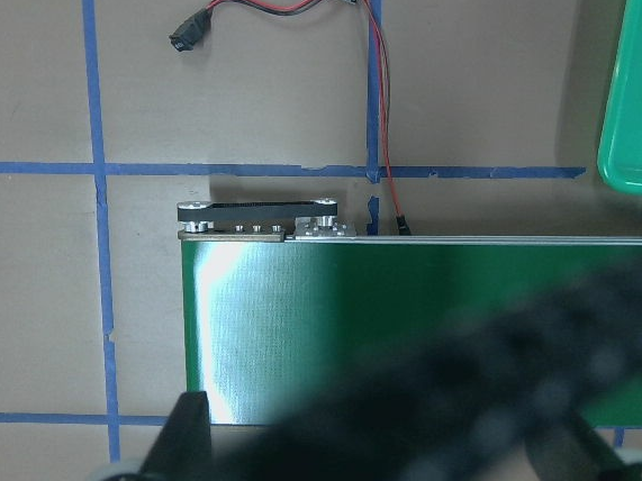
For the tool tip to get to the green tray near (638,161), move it 0.258 m to the right, 0.069 m up and 0.302 m forward.
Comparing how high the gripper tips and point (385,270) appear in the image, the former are lower.
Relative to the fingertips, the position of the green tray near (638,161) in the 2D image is higher.
